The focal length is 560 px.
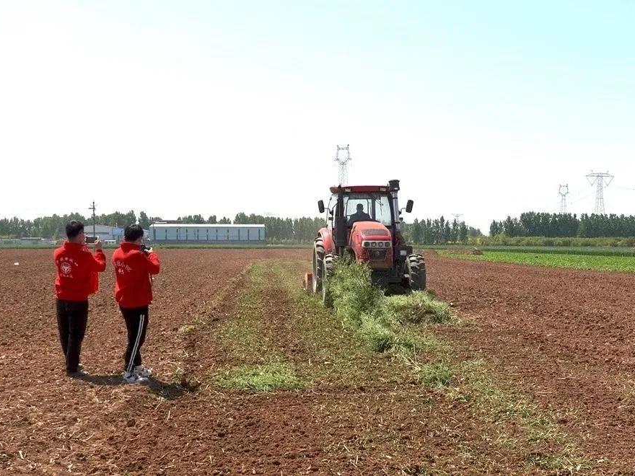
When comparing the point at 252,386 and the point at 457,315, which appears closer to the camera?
the point at 252,386

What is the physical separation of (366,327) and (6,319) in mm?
7830

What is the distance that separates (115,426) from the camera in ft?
17.2

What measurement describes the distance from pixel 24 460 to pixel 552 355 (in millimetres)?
6928

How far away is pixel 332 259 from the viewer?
1238 cm

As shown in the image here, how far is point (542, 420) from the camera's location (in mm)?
5409

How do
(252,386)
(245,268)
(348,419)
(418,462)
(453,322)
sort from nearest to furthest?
(418,462) → (348,419) → (252,386) → (453,322) → (245,268)

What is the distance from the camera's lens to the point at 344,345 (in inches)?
343

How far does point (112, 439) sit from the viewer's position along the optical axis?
4932 millimetres

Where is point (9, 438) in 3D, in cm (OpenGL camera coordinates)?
(-272, -178, -495)

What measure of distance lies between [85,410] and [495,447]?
3.99 m

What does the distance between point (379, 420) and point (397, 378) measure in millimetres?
1505

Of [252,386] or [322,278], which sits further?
[322,278]

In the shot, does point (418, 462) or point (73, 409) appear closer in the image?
point (418, 462)

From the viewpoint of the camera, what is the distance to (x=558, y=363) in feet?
25.5

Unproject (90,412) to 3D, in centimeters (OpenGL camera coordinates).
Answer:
(-228, -176, -562)

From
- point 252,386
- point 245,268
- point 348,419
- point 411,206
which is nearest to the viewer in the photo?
point 348,419

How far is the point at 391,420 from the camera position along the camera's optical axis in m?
5.41

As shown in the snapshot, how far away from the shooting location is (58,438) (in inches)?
195

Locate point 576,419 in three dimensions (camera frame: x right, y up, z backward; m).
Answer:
(2.53, -1.77, -5.47)

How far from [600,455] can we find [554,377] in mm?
2443

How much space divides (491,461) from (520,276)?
20.6 metres

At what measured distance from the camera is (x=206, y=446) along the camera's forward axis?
4.78 metres
